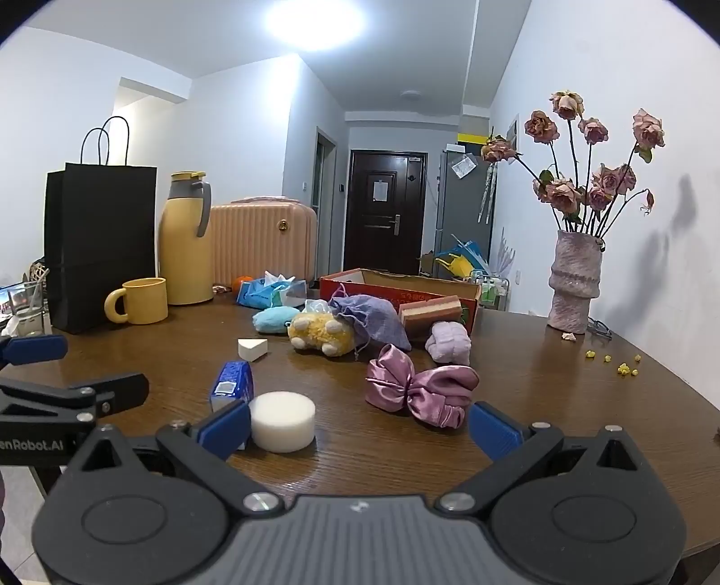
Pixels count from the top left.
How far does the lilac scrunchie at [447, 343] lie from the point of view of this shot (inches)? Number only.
18.2
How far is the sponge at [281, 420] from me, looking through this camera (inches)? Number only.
10.3
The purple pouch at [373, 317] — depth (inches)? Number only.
18.9
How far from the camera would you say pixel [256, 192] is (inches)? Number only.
115.1
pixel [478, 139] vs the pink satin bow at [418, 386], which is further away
pixel [478, 139]
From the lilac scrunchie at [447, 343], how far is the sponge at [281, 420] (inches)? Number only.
11.0
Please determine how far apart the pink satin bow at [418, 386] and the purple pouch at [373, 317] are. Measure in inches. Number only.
6.8
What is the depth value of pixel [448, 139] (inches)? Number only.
170.3
